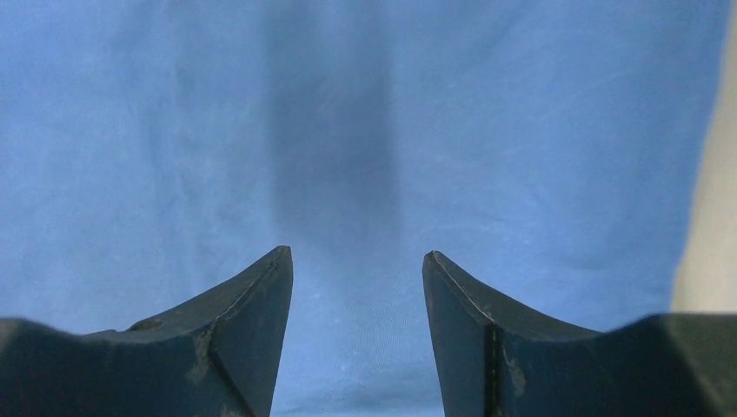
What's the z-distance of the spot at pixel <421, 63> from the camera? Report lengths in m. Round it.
0.17 meters
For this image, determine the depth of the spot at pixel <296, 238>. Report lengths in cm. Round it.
20 centimeters
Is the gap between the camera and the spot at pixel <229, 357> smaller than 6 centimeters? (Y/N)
N
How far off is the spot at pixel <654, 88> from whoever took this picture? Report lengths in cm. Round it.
19 centimeters
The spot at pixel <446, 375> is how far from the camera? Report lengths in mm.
108 millimeters
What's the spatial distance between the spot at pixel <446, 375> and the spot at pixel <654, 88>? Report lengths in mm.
182 millimeters
